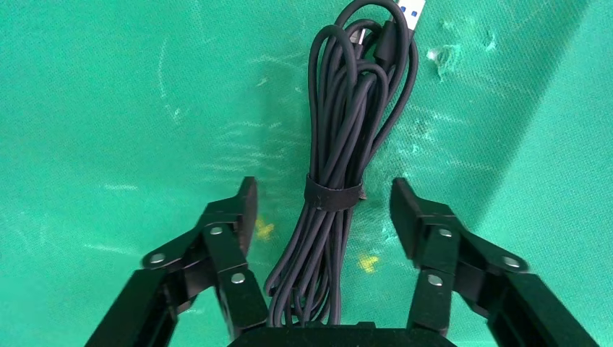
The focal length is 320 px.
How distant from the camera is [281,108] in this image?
0.17 metres

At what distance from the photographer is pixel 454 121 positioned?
0.572ft

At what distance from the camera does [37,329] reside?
209 mm

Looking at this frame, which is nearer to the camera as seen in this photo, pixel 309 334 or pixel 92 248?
pixel 309 334

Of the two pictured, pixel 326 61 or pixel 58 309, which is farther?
pixel 58 309

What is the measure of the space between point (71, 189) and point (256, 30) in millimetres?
141

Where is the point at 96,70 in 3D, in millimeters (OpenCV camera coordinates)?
(-113, -57, 167)

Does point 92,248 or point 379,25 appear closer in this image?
point 379,25

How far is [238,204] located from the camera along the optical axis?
0.14 meters

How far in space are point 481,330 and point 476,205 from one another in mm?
87

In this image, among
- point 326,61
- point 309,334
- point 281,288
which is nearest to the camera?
point 309,334

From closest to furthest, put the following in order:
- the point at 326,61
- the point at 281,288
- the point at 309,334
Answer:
the point at 309,334, the point at 326,61, the point at 281,288

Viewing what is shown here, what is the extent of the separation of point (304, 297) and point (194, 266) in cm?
9.4

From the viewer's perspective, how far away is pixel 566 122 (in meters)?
0.17

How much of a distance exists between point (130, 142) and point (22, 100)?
0.06 metres

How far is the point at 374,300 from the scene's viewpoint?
20.4cm

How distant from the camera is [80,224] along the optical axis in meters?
0.19

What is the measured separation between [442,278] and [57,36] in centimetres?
21.2

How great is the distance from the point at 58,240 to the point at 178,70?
0.13 meters

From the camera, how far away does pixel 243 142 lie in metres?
0.17

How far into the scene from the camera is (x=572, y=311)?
202 mm

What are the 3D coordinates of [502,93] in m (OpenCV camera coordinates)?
(0.106, -0.046, 0.170)

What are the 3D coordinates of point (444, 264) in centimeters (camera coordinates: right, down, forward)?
(4.4, 2.8, 10.0)
